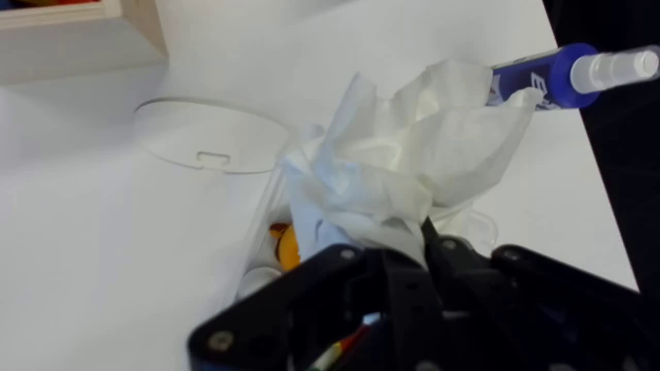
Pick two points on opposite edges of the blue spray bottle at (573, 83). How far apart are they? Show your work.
Real size ≈ 5.3 cm
Endpoints: (572, 44), (575, 108)
Apparent size = sqrt((575 - 572)^2 + (108 - 44)^2) = 64 px
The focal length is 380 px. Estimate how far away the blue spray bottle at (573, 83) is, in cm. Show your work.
Distance = focal length * real size / apparent size = 380 * 5.3 / 64 = 31.5 cm
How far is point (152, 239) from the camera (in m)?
0.365
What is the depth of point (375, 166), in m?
0.143
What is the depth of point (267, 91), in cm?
37.0
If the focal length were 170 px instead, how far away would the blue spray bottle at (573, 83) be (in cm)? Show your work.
Distance = focal length * real size / apparent size = 170 * 5.3 / 64 = 14.1 cm
